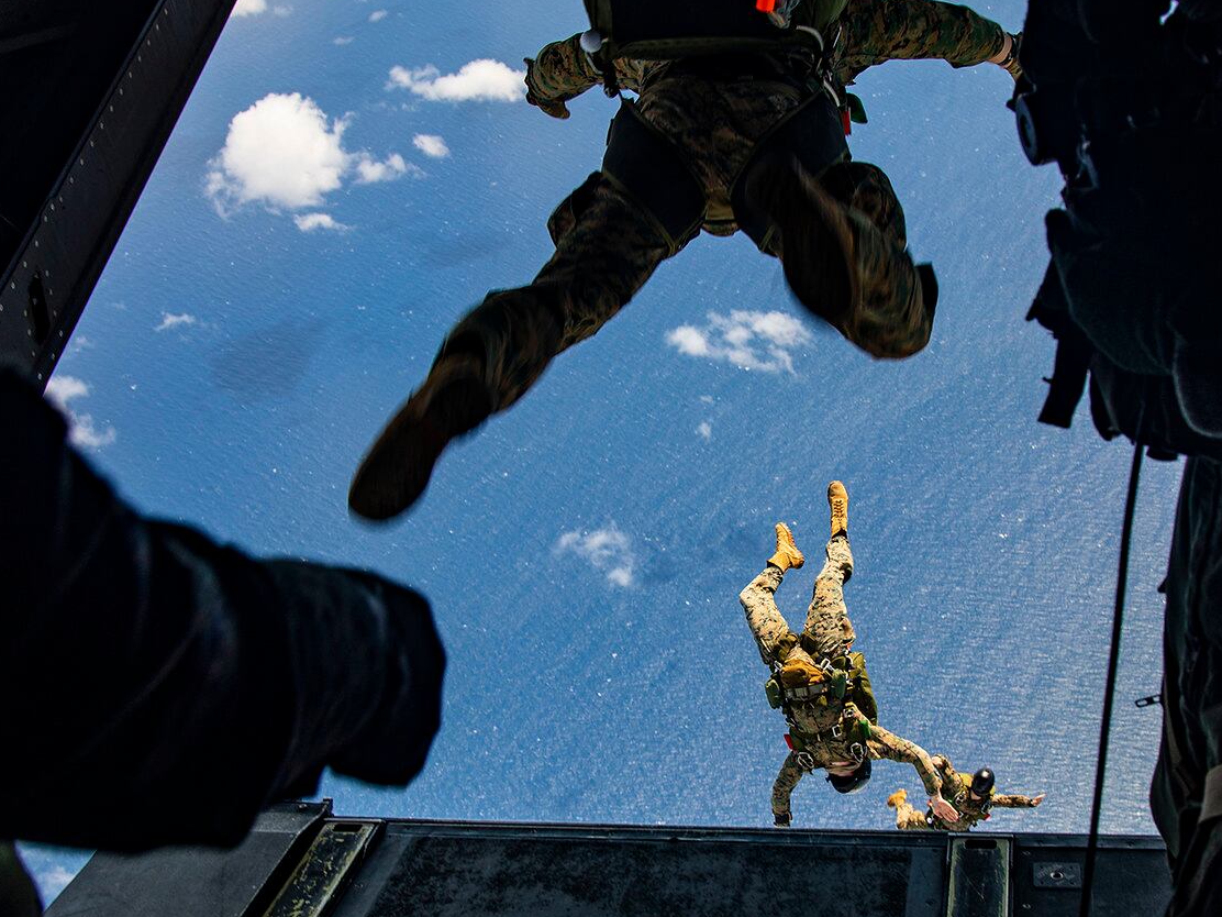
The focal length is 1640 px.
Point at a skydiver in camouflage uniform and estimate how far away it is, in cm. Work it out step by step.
Position in the image: (735, 194)
Edge pixels: (348, 492), (1001, 28)
Apparent span = sqrt((1001 - 348)**2 + (492 - 28)**2) = 801 px
Physical span ~ 137.7 cm
Distance = focal length * physical span / apparent span = 1640 * 137.7 / 801 = 281.9 cm
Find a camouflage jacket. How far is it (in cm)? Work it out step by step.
Position in the image: (853, 54)
Edge pixels: (529, 77), (1001, 28)
Apparent span = sqrt((1001 - 529)**2 + (77 - 28)**2) = 475 px
Physical span ~ 91.6 cm
Distance = focal length * physical span / apparent span = 1640 * 91.6 / 475 = 316.3 cm
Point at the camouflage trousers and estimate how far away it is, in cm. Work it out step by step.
Position in the image: (641, 246)
Edge pixels: (443, 345), (892, 191)
Apparent span = sqrt((892 - 443)**2 + (345 - 191)**2) = 475 px
Physical span ~ 82.7 cm
Distance = focal length * physical span / apparent span = 1640 * 82.7 / 475 = 285.5 cm
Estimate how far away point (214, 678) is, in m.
1.30
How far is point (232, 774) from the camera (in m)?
1.32
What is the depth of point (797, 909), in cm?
365.4
